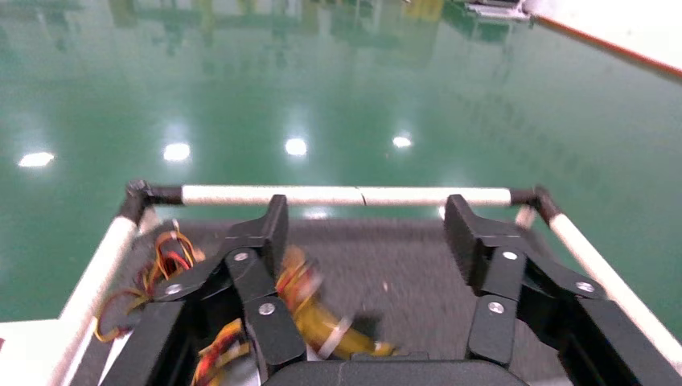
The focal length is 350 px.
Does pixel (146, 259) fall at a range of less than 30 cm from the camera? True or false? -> false
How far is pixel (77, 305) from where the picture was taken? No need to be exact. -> 38 cm
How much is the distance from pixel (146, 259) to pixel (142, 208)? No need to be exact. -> 8 cm
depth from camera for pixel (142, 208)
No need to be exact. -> 50 cm
